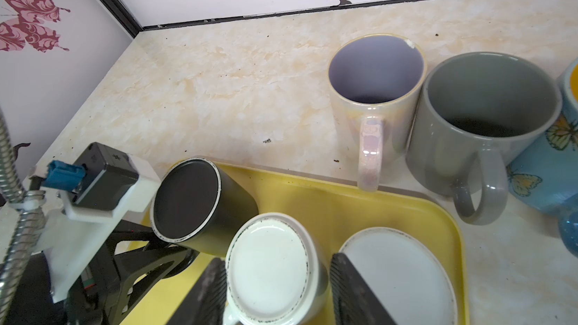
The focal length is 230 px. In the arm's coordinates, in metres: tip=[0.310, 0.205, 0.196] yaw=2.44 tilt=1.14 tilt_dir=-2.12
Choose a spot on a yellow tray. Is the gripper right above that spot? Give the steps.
Yellow tray: at (336, 210)
Spot straight below the gripper: (320, 291)
Gap right in the picture ≈ 0.018 m
Gap up in the picture ≈ 0.079 m
Picture right, in the arm's axes = (cos(yaw), sin(yaw)) = (cos(2.44), sin(2.44)) = (-0.764, 0.645)
Picture up, in the arm's axes = (-sin(yaw), cos(yaw)) = (-0.645, -0.764)
Move = gap right × picture right + gap up × picture up = 0.018 × (-0.764, 0.645) + 0.079 × (-0.645, -0.764) = (-0.065, -0.049) m
Goal = tip + move = (0.310, 0.205) + (-0.065, -0.049) = (0.245, 0.156) m
Distance to move = √((-0.065)² + (-0.049)²) = 0.081 m
Lined up (within 0.02 m)? 0.081 ≥ 0.02, so no
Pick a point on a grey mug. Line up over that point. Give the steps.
Grey mug: at (490, 102)
Spot straight below the gripper: (320, 291)
Gap right in the picture ≈ 0.174 m
Gap up in the picture ≈ 0.132 m
Picture right, in the arm's axes = (cos(yaw), sin(yaw)) = (cos(2.44), sin(2.44)) = (-0.764, 0.645)
Picture up, in the arm's axes = (-sin(yaw), cos(yaw)) = (-0.645, -0.764)
Move = gap right × picture right + gap up × picture up = 0.174 × (-0.764, 0.645) + 0.132 × (-0.645, -0.764) = (-0.218, 0.011) m
Goal = tip + move = (0.310, 0.205) + (-0.218, 0.011) = (0.092, 0.216) m
Distance to move = √((-0.218)² + 0.011²) = 0.218 m
Lined up already (within 0.02 m)? 0.218 ≥ 0.02, so no
